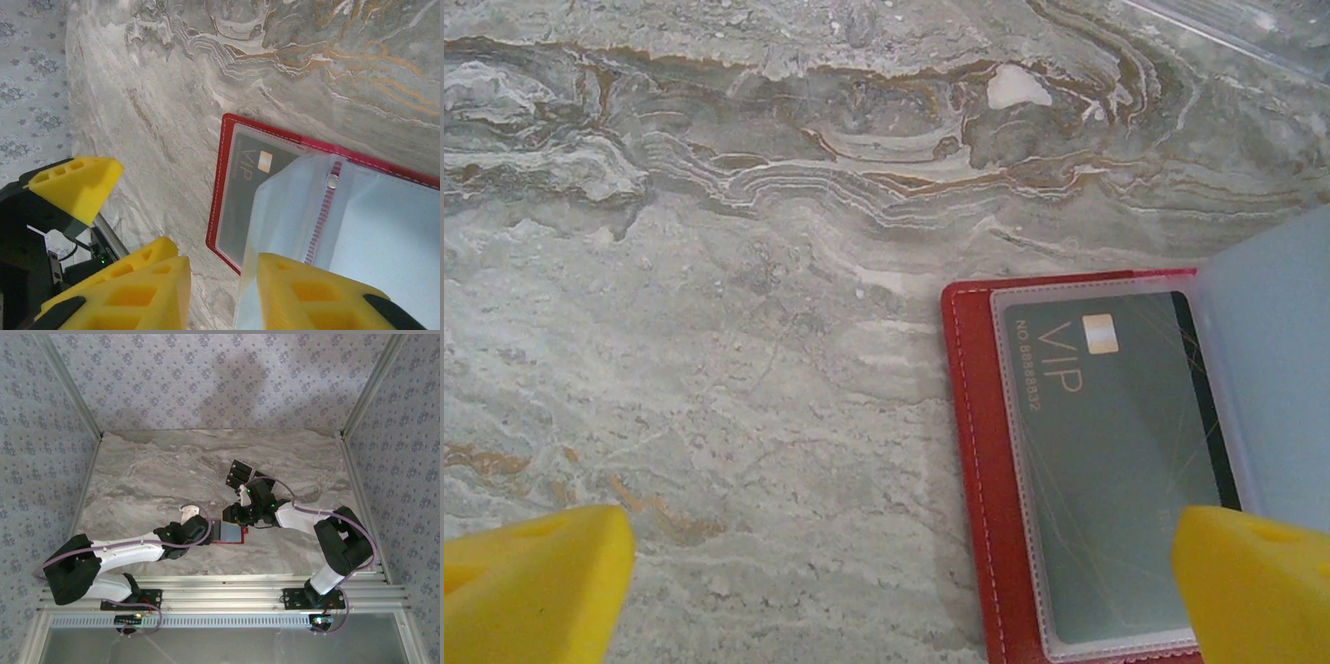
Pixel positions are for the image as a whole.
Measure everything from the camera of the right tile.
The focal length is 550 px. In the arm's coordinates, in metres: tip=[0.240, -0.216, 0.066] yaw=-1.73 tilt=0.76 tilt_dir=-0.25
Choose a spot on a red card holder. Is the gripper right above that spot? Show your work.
Red card holder: pixel (975, 457)
Where the gripper would land: (885, 525)
Offset right in the picture ≈ 0.023 m
Offset up in the picture ≈ 0.018 m
Picture right, in the arm's axes = (cos(yaw), sin(yaw)) = (cos(-1.73), sin(-1.73)) = (-0.159, -0.987)
Picture up, in the arm's axes = (-sin(yaw), cos(yaw)) = (0.987, -0.159)
Move = offset right × picture right + offset up × picture up = 0.023 × (-0.159, -0.987) + 0.018 × (0.987, -0.159) = (0.014, -0.026) m
New position = tip + move = (0.240, -0.216) + (0.014, -0.026) = (0.254, -0.242) m
Length of the move = √(0.014² + (-0.026)²) = 0.030 m
Lined up (within 0.02 m)? 0.030 ≥ 0.02, so no
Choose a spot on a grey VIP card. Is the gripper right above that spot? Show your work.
Grey VIP card: pixel (1122, 457)
Where the gripper would land: (885, 525)
Offset right in the picture ≈ 0.062 m
Offset up in the picture ≈ 0.018 m
Picture right, in the arm's axes = (cos(yaw), sin(yaw)) = (cos(-1.73), sin(-1.73)) = (-0.159, -0.987)
Picture up, in the arm's axes = (-sin(yaw), cos(yaw)) = (0.987, -0.159)
Move = offset right × picture right + offset up × picture up = 0.062 × (-0.159, -0.987) + 0.018 × (0.987, -0.159) = (0.008, -0.064) m
New position = tip + move = (0.240, -0.216) + (0.008, -0.064) = (0.248, -0.280) m
Length of the move = √(0.008² + (-0.064)²) = 0.064 m
Lined up (within 0.02 m)? 0.064 ≥ 0.02, so no
